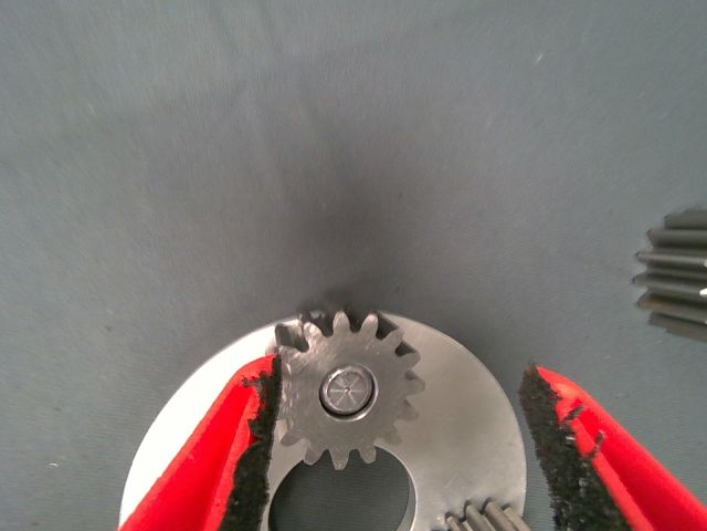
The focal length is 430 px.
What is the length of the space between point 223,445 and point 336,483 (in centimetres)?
9.9

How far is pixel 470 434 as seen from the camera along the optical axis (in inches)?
6.20

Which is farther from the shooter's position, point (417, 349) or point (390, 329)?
point (417, 349)

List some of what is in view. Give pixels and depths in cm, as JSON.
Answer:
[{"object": "plate", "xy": [468, 410], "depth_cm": 15.7}]

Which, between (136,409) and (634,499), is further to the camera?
(136,409)

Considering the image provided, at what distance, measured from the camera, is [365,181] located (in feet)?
0.476

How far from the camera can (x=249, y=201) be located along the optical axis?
13.7 centimetres

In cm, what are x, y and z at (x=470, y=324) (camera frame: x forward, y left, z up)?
(15.9, -4.0, -2.0)

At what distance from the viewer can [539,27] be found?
15.4 cm

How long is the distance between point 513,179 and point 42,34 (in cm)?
15.3

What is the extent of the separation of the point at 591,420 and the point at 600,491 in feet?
0.037

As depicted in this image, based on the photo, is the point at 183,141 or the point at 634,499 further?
the point at 183,141

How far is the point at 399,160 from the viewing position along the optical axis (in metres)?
0.147

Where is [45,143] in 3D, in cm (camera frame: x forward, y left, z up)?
(12.2, 9.0, 3.7)

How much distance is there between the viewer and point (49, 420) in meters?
0.130

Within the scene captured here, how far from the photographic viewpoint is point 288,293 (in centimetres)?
14.3

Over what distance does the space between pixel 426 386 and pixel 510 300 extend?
0.150 feet

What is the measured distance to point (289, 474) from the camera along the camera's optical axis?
0.147 meters
